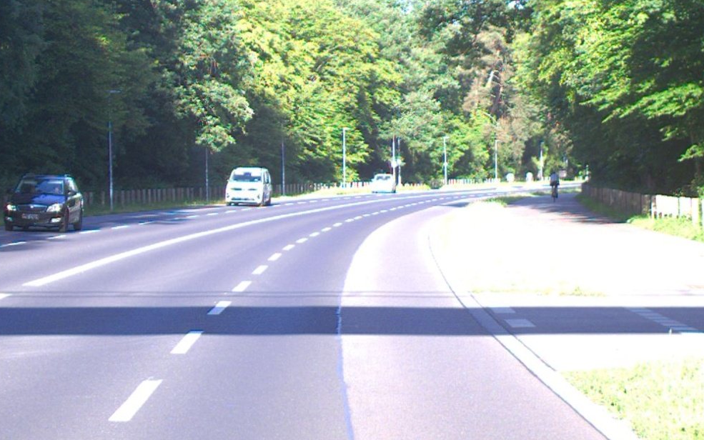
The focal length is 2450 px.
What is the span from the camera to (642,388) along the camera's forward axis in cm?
1794

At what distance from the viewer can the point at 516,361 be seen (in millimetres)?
20795

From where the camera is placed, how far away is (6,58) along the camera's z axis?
77.6 metres

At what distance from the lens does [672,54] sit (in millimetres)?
64284

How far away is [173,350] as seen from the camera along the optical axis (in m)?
21.5

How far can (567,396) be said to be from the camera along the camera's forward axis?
57.6 ft

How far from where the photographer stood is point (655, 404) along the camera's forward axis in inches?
654

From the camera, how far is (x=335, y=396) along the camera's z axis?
17.2 meters

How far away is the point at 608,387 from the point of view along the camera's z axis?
1820 cm
